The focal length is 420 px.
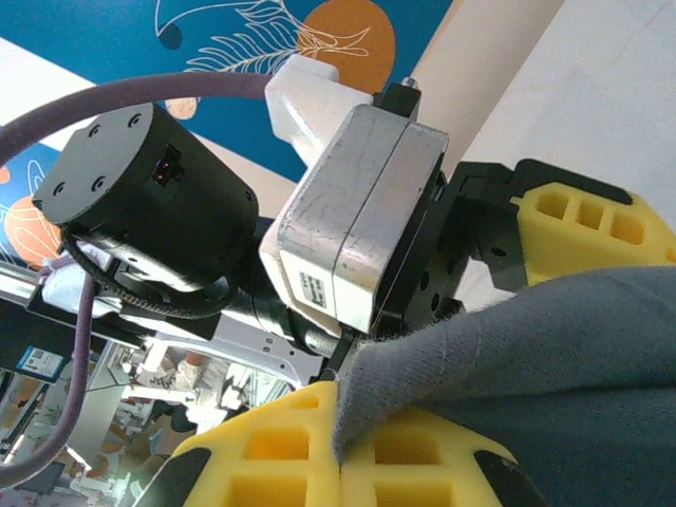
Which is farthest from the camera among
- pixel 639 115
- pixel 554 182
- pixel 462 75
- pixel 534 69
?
pixel 462 75

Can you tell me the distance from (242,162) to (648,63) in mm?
553

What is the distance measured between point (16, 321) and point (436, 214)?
1.750ft

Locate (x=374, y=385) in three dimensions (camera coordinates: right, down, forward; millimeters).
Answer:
(6, 22, 68)

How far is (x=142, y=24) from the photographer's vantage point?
0.592m

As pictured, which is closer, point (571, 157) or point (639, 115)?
point (639, 115)

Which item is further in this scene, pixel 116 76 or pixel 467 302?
pixel 116 76

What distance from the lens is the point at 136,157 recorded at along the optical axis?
0.133m

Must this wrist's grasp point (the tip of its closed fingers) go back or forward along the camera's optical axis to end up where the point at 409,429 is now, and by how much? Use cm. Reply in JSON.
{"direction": "back", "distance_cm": 2.3}

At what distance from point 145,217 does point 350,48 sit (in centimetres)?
59.9

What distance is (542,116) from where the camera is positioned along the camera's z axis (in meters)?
0.545

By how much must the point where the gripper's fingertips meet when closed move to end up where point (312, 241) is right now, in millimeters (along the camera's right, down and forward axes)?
(-7, -37, 6)

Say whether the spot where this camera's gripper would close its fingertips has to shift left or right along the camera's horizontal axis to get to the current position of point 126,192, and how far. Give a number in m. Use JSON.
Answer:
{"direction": "left", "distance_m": 0.069}

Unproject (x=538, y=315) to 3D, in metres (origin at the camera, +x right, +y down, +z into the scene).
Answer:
(0.038, 0.012, 0.079)

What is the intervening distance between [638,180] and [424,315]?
36.0 cm

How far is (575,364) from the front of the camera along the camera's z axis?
7.9 cm

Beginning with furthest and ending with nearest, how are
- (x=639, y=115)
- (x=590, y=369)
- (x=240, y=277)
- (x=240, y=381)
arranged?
1. (x=240, y=381)
2. (x=639, y=115)
3. (x=240, y=277)
4. (x=590, y=369)

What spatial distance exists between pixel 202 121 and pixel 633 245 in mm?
646

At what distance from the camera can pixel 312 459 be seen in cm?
6.1

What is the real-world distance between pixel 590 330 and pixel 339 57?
657 millimetres

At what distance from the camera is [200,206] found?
5.97 inches

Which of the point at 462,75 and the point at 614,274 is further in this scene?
the point at 462,75

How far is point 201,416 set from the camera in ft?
4.461

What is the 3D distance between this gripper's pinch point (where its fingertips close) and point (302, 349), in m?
0.096

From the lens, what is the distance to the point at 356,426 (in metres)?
0.068

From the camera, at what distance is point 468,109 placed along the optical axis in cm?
71.3

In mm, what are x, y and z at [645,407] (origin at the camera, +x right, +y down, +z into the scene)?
(62, 31, 82)
